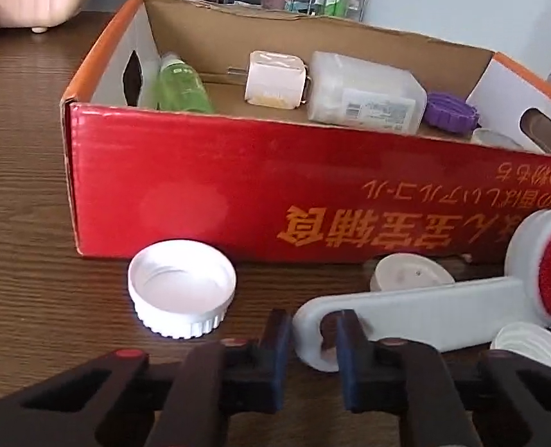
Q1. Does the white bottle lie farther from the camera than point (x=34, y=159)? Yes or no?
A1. yes

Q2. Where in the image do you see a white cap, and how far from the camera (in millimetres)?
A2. (x=182, y=288), 176 mm

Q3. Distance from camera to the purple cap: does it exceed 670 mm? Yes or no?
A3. no

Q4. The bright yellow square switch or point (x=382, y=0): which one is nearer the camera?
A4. not found

